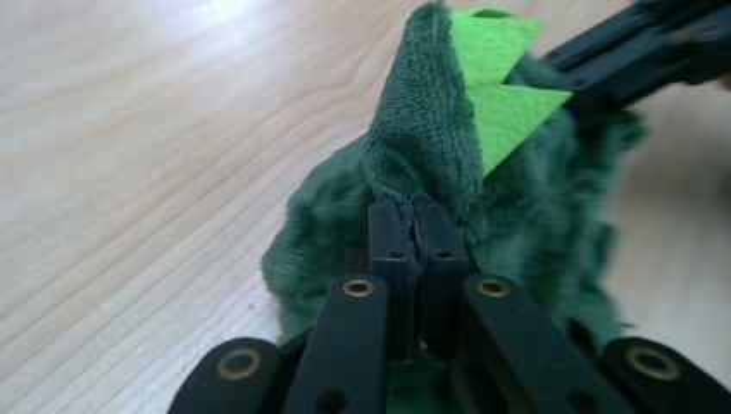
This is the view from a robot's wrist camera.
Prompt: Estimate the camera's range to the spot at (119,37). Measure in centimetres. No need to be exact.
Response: 22 cm

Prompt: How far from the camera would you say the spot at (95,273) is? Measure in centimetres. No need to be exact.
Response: 16 cm

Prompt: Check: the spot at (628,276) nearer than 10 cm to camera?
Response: Nope

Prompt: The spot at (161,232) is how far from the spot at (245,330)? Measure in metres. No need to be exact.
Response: 0.06 m

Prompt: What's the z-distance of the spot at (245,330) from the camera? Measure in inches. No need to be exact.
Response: 6 in

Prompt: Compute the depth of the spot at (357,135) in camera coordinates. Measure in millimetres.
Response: 208 mm

